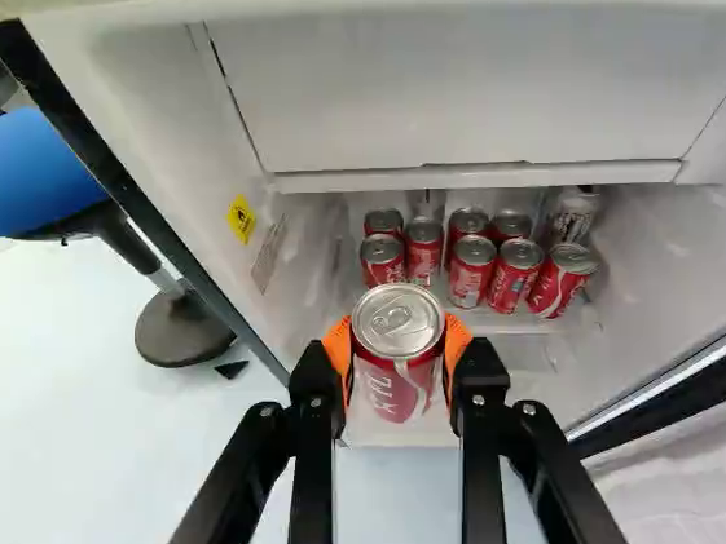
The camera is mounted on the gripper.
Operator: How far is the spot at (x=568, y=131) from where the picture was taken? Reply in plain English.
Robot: It's about 20.7cm away.
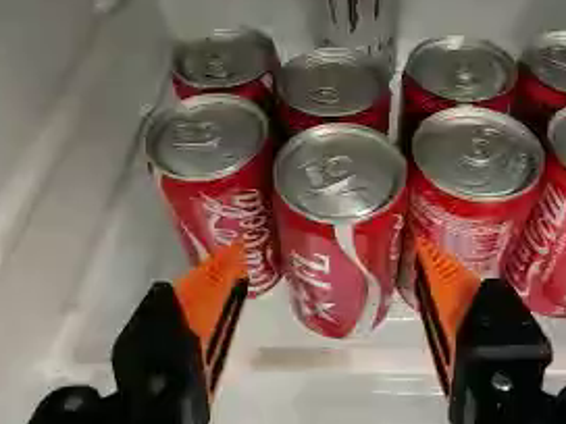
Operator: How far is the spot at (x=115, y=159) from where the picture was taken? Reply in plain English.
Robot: It's about 33.5cm away.
